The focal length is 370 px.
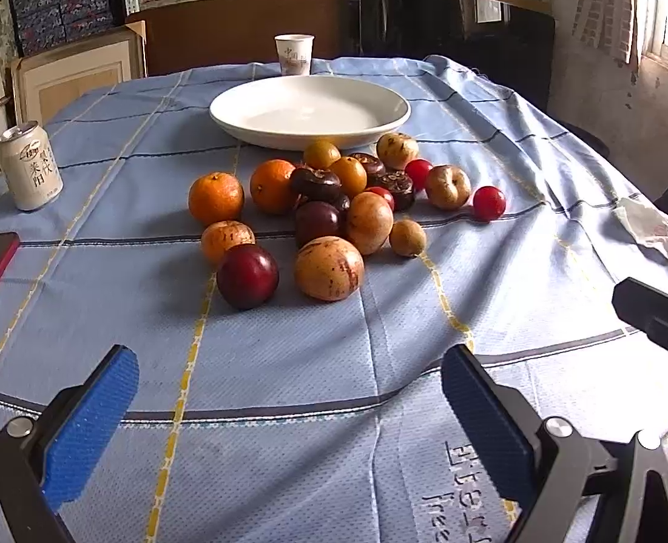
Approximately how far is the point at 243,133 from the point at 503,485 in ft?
1.26

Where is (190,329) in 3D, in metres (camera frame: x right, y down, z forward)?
(-0.089, 0.037, 0.220)

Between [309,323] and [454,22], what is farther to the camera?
[454,22]

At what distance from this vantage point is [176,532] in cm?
12.3

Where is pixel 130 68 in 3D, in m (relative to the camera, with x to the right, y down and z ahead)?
(-0.779, -0.792, 1.139)

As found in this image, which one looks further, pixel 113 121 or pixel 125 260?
pixel 113 121

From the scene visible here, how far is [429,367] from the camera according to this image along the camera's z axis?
0.19m

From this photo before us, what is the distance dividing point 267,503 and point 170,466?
5.0 cm

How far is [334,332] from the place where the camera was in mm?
219

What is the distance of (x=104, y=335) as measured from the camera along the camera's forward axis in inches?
8.29

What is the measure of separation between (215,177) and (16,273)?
20.7cm

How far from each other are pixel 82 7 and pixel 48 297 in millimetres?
1604

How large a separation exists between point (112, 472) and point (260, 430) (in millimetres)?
79

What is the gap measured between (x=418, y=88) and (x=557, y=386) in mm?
606

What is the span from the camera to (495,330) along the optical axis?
0.702 feet

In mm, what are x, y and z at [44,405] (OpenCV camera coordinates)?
(-171, 86, 165)

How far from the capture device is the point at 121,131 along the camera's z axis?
460 millimetres

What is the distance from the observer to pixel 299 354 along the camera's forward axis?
0.670 feet

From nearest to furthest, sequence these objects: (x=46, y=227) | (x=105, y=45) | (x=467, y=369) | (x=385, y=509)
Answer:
1. (x=467, y=369)
2. (x=385, y=509)
3. (x=46, y=227)
4. (x=105, y=45)

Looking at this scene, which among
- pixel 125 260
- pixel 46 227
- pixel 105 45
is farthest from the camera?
pixel 105 45

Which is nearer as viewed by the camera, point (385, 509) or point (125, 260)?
point (385, 509)

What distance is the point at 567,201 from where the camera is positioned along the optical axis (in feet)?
1.19

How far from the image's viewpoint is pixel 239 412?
0.566 feet
